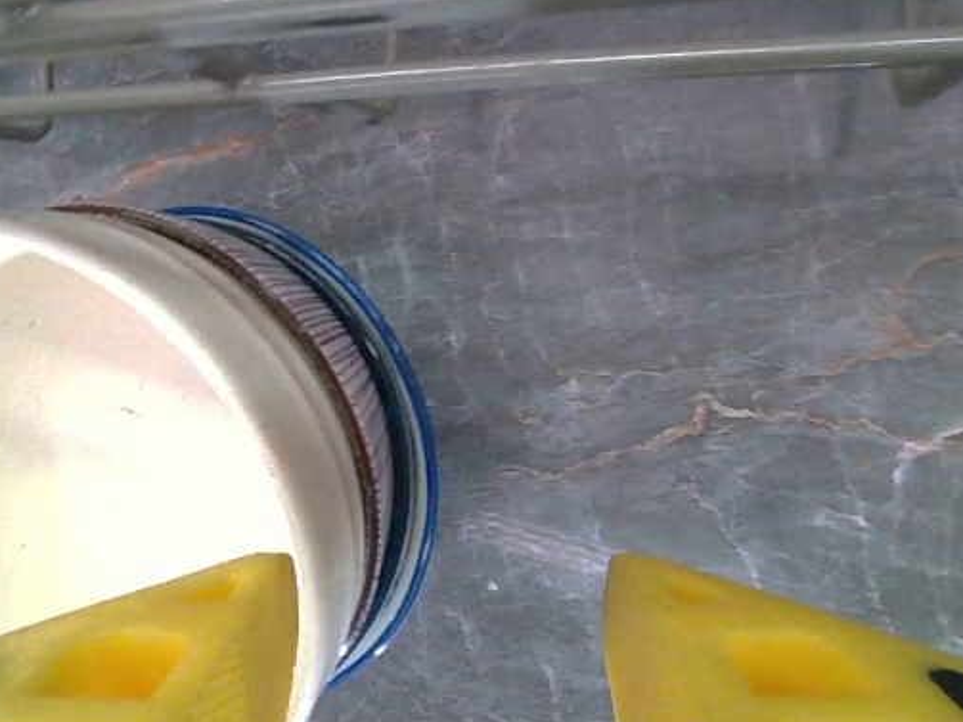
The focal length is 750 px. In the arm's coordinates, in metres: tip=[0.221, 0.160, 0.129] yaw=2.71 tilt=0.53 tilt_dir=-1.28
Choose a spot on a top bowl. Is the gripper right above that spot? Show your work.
Top bowl: pixel (43, 431)
Spot straight below the gripper: (606, 412)
Gap right in the image ≈ -0.114 m
Gap up in the image ≈ 0.003 m
Image right, in the arm's axes = (cos(yaw), sin(yaw)) = (cos(2.71), sin(2.71)) = (-0.908, 0.418)
Image up, in the arm's axes = (-sin(yaw), cos(yaw)) = (-0.418, -0.908)
Move = gap right * image right + gap up * image up = -0.114 * (-0.908, 0.418) + 0.003 * (-0.418, -0.908) = (0.102, -0.050) m
New position = tip + move = (0.221, 0.160) + (0.102, -0.050) = (0.323, 0.110) m
Length of the move = sqrt(0.102^2 + (-0.050)^2) = 0.114 m
Lined up (within 0.02 m)? 0.114 >= 0.02, so no
